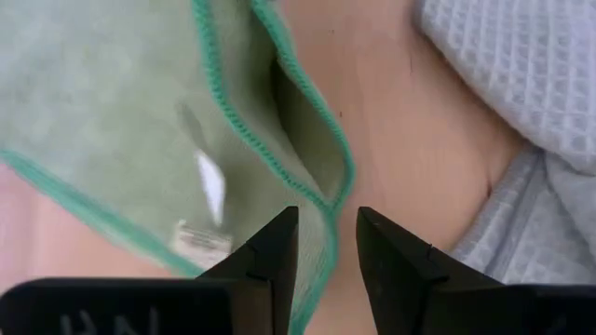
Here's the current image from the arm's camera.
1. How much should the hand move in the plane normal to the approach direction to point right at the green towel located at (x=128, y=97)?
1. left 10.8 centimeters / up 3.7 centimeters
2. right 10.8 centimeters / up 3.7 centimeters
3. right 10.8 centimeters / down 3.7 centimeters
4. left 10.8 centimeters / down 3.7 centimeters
1. left 10.8 centimeters / up 3.7 centimeters
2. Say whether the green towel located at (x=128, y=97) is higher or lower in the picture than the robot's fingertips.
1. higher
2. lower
1. higher
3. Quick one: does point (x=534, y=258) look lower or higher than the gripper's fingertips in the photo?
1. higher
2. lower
2. lower
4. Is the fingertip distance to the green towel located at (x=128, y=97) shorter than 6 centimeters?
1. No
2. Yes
1. No
